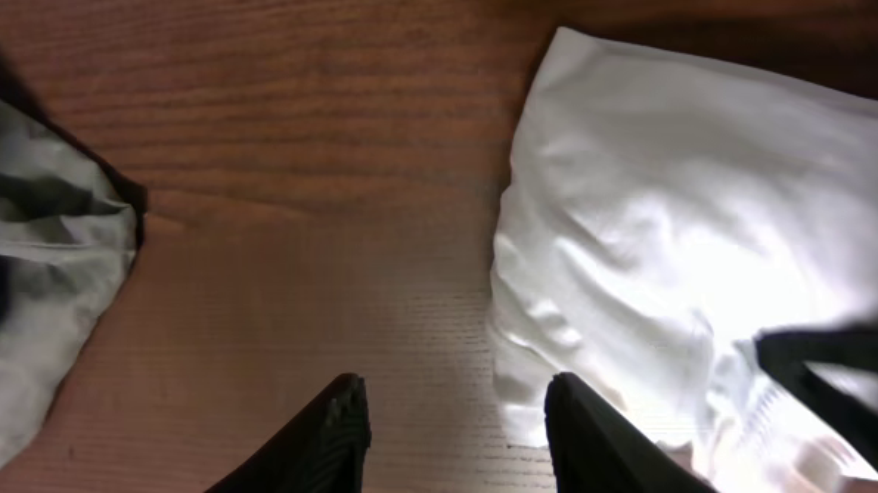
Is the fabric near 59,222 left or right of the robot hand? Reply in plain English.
Left, no doubt.
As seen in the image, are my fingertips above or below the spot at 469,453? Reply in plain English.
In the image, the fingertips are above the spot at 469,453.
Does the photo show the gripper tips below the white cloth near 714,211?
Yes.
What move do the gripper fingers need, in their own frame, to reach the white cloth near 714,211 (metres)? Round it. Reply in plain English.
Shift 0.09 metres right, 0.01 metres up and 0.08 metres forward.
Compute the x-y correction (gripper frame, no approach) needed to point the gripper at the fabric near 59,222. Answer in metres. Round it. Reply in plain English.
To line the gripper up with the fabric near 59,222 in its own frame, it should move 0.20 metres left and 0.03 metres down.
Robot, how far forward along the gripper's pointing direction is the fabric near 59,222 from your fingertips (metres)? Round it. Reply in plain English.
Still 0.15 metres.
